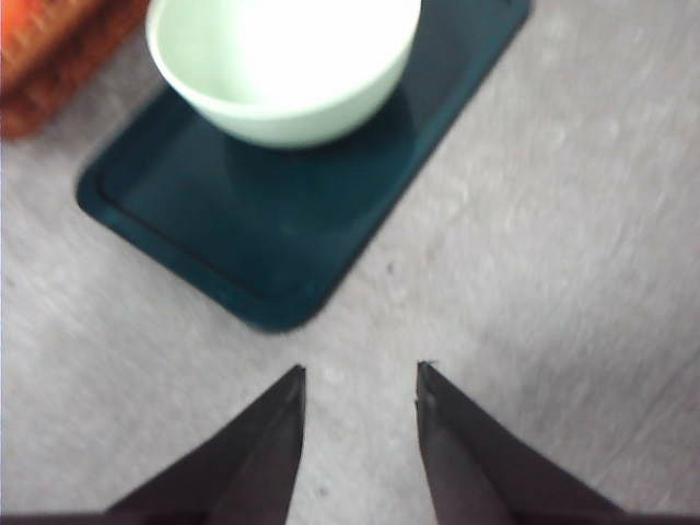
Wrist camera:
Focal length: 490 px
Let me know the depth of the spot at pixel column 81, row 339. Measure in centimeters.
25.0 cm.

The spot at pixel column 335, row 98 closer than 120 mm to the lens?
No.

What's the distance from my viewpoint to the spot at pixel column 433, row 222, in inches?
10.2 in.

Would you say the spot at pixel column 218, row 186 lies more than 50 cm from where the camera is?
No.

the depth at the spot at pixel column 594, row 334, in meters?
0.228 m.

